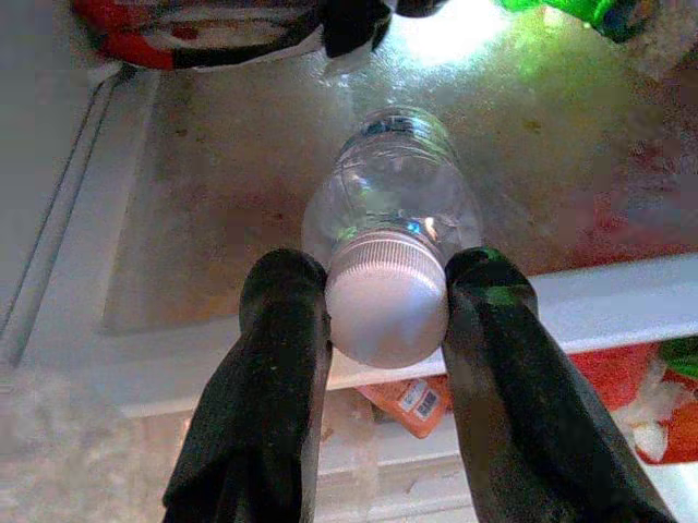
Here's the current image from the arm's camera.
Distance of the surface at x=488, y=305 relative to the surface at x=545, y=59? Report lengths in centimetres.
34.3 cm.
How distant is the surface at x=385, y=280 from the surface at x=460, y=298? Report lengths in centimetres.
1.5 cm.
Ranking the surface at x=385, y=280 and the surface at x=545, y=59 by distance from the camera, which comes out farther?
The surface at x=545, y=59.
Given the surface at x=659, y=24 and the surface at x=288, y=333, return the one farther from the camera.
The surface at x=659, y=24.
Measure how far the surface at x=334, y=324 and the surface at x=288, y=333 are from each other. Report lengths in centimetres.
2.3 cm.
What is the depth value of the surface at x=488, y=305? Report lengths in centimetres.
7.6 cm.
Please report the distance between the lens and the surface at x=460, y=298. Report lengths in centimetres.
8.5 cm.
